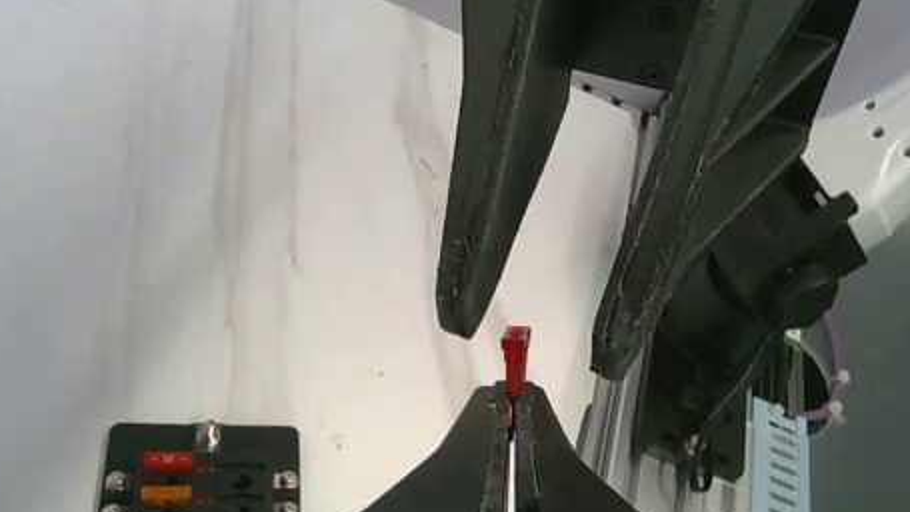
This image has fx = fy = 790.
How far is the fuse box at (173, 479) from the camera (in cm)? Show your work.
Actual size ≈ 8.5 cm
Edge pixels: (101, 479), (301, 479)
Apparent size = 301 − 101 = 200 px
Distance = focal length × actual size / apparent size = 790 × 8.5 / 200 = 33.6 cm
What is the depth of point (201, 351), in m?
0.399
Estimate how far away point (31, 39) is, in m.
0.489
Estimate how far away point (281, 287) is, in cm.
44.0
